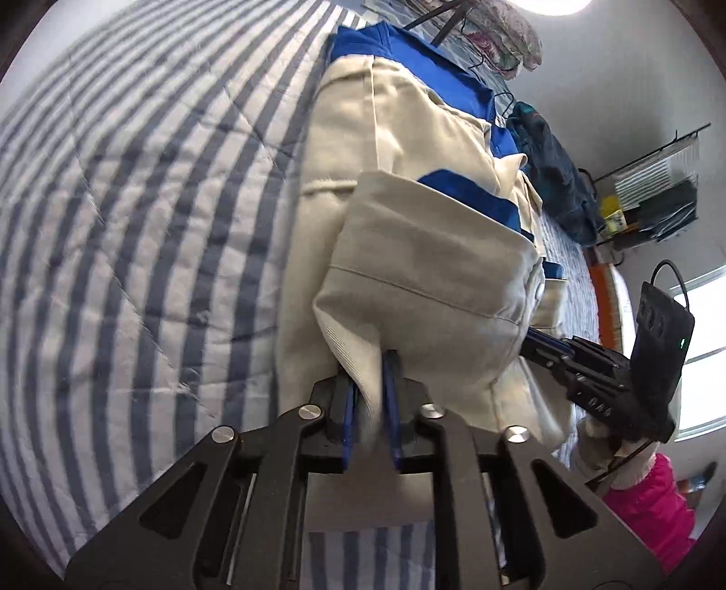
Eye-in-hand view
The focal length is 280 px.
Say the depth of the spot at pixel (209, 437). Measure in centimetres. 6.1 cm
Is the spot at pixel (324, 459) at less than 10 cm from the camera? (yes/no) yes
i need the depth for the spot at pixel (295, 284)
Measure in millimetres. 126 mm
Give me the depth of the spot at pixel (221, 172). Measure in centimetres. 12.4 cm
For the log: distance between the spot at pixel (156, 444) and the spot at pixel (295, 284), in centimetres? 9.9 cm
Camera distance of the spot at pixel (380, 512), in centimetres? 10.6 cm
